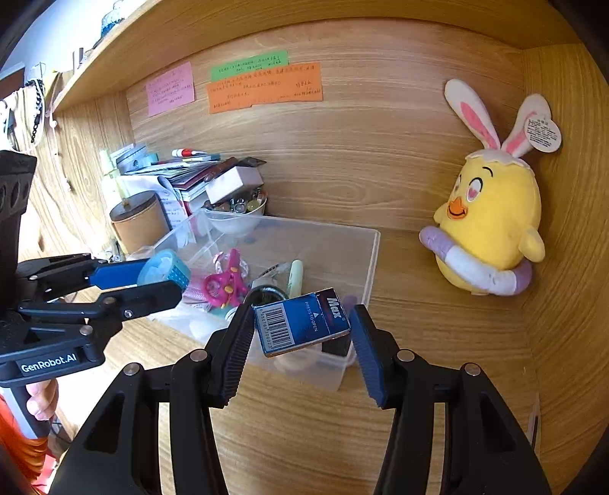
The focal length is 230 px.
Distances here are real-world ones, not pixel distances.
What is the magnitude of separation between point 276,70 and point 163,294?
345 mm

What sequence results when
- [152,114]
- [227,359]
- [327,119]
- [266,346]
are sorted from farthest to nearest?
[152,114] > [327,119] > [266,346] > [227,359]

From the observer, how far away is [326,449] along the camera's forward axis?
139mm

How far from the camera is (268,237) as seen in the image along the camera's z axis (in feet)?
1.03

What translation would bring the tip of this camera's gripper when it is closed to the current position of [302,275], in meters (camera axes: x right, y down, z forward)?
(0.002, -0.009, 0.164)

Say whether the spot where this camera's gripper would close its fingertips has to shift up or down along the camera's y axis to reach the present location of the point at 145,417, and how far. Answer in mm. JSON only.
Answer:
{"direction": "down", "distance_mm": 17}

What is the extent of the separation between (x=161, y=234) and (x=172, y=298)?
263 millimetres

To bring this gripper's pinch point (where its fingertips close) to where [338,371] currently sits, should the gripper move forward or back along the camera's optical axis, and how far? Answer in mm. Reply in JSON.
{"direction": "forward", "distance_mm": 22}

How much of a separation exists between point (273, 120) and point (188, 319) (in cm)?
31.5

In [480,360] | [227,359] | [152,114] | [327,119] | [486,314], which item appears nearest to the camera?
[227,359]

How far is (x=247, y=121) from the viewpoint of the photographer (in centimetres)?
34.8

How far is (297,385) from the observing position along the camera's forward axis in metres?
0.19

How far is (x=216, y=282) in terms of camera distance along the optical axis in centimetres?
25.3

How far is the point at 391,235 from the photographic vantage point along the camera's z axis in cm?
37.0

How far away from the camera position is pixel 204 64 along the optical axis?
29.1 cm

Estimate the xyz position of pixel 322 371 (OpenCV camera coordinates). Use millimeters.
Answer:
(17, 89, 159)

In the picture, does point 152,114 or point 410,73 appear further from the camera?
point 152,114

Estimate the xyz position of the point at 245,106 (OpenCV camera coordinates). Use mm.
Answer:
(-91, -245, 331)

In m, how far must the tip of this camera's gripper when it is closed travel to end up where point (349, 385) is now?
0.11

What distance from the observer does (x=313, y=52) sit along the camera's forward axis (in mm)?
248

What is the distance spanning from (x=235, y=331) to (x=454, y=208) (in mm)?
264

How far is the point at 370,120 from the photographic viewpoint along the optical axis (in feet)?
0.96

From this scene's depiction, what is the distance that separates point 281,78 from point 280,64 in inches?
0.97

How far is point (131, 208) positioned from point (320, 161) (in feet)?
1.00

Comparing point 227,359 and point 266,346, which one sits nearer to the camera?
point 227,359

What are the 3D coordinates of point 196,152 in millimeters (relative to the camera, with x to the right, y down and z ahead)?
(-198, -192, 389)

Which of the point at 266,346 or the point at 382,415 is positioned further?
the point at 382,415
